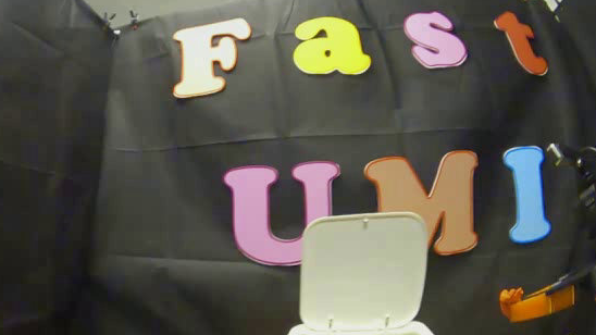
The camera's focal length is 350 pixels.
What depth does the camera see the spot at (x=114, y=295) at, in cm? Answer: ~86.3 cm
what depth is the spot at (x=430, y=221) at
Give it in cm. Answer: ~86.2 cm
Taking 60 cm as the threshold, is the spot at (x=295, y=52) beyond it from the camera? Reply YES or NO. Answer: YES
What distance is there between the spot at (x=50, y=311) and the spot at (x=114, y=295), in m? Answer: ~0.289 m
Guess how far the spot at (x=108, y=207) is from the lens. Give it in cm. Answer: ~90.5 cm
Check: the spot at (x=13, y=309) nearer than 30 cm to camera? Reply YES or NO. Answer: NO
